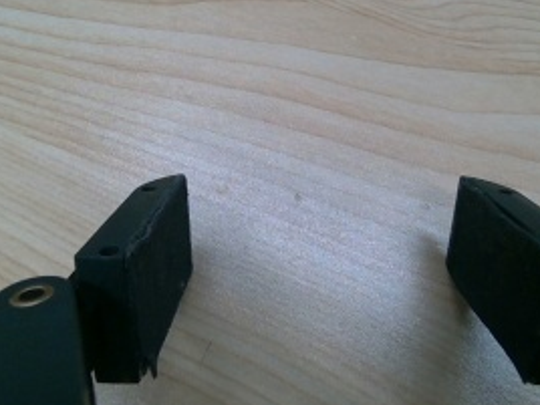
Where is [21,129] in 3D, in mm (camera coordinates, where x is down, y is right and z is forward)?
(-21, -71, 127)

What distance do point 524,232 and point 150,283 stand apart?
6.0 centimetres

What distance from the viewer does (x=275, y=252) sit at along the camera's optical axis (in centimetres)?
10.7

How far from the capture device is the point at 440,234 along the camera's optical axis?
10.8 cm

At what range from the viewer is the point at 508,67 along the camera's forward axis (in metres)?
0.134

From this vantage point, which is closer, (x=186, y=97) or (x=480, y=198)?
(x=480, y=198)

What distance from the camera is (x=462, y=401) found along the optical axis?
90 millimetres

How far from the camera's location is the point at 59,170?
120 mm

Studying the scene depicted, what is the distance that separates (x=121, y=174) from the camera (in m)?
0.119

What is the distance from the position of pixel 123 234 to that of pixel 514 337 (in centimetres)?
6.5

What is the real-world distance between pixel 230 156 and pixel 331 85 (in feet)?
0.127

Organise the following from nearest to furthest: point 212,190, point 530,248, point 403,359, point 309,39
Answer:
point 530,248 → point 403,359 → point 212,190 → point 309,39

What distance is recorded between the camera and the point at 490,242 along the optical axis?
0.255ft

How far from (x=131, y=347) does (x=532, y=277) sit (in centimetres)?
6.2

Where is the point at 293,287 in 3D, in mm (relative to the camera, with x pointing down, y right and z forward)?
(20, 6, 103)

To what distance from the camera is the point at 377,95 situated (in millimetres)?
129

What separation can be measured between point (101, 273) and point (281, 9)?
0.118m

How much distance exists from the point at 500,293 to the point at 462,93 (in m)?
0.075

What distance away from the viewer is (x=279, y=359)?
9.6cm

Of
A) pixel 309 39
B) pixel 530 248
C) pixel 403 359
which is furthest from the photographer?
pixel 309 39

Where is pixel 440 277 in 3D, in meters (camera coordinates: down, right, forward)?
(0.018, 0.041, 0.103)

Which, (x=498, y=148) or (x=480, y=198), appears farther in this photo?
(x=498, y=148)

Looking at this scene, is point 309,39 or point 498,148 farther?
point 309,39
